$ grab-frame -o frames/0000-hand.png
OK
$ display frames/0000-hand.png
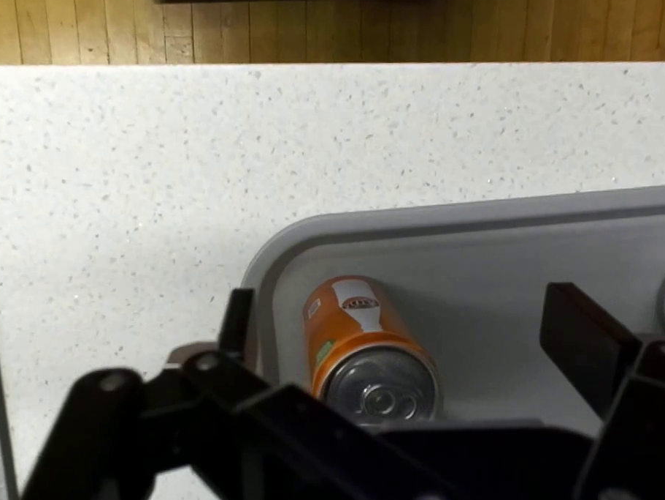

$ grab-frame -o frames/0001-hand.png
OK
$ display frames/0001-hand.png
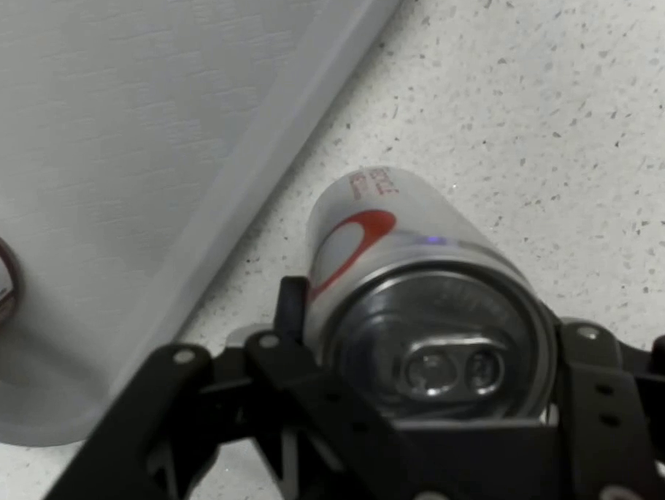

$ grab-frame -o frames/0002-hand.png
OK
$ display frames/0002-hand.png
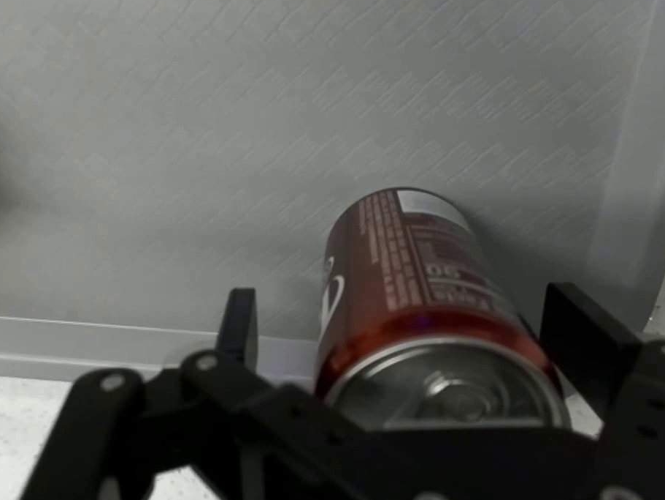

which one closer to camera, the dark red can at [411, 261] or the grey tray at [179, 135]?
dark red can
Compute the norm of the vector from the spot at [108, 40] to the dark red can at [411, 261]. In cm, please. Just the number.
13.3
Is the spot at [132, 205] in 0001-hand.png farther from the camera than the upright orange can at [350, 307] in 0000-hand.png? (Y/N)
N.
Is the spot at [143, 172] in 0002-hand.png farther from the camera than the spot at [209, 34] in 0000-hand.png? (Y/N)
N.
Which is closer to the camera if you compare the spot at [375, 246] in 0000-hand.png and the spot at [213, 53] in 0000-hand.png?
spot at [375, 246] in 0000-hand.png
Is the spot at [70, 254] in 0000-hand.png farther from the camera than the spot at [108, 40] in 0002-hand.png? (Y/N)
Y.
